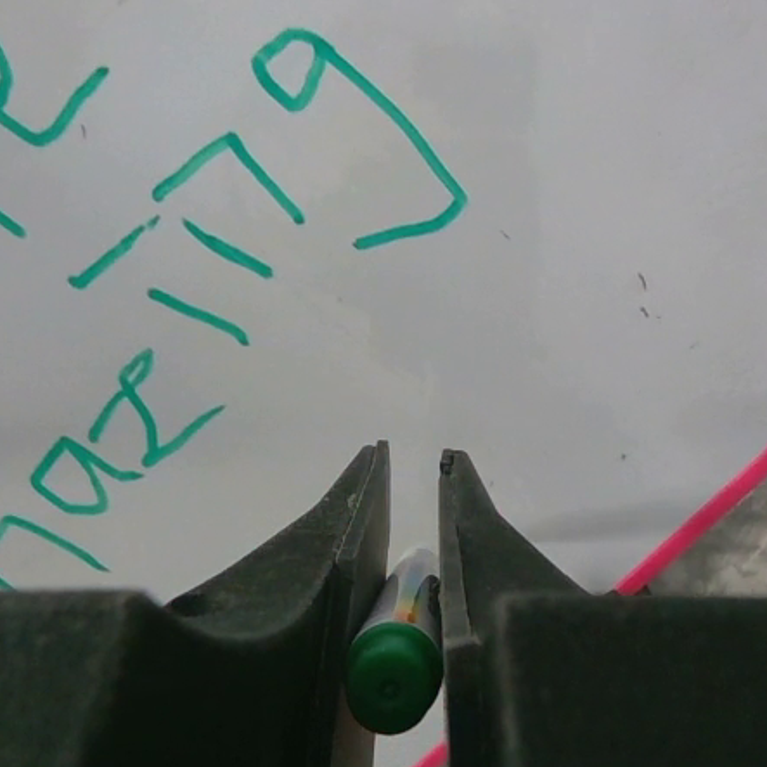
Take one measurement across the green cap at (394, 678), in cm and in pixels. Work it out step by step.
True size: about 1.2 cm
Edges: (394, 622), (394, 733)
Size in the image = 733 - 622 = 111 px
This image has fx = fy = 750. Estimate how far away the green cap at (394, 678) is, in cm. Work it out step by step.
Depth = focal length * true size / size in the image = 750 * 1.2 / 111 = 8.1 cm
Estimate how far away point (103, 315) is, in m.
0.194
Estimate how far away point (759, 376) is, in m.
0.191
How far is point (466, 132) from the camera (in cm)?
17.4
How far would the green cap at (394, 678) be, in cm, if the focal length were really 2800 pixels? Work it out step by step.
Depth = focal length * true size / size in the image = 2800 * 1.2 / 111 = 30.3 cm
